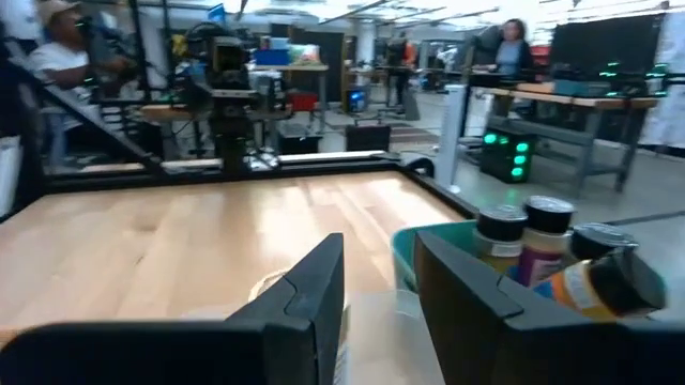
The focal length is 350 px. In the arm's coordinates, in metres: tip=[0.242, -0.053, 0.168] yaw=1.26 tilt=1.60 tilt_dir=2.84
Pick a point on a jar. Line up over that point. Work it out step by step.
Jar: at (500, 224)
Where the gripper would land: below the picture
Offset right in the picture ~ 0.137 m
Offset up in the picture ~ 0.195 m
Picture right, in the arm's axes = (cos(yaw), sin(yaw)) = (cos(1.26), sin(1.26)) = (0.306, 0.952)
Picture up, in the arm's axes = (-sin(yaw), cos(yaw)) = (-0.952, 0.306)
Move = offset right * picture right + offset up * picture up = 0.137 * (0.306, 0.952) + 0.195 * (-0.952, 0.306) = (-0.144, 0.190) m
Goal = tip + move = (0.242, -0.053) + (-0.144, 0.190) = (0.098, 0.137) m
Length of the move = sqrt((-0.144)**2 + 0.190**2) = 0.238 m
Lined up before the move (within 0.02 m)? 0.238 >= 0.02, so no
